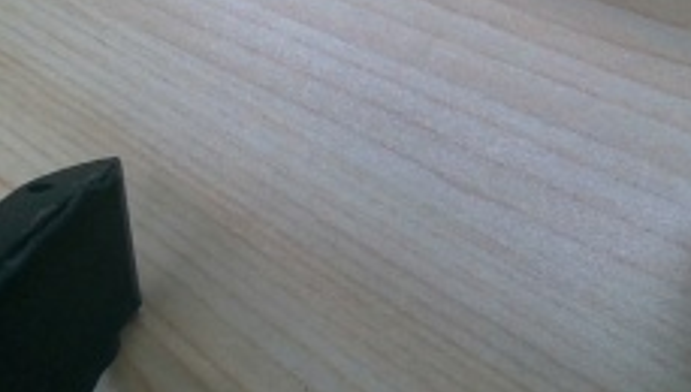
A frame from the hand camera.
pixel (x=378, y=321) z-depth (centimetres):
10.0
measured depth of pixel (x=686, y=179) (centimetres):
10.4
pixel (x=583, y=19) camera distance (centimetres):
11.5
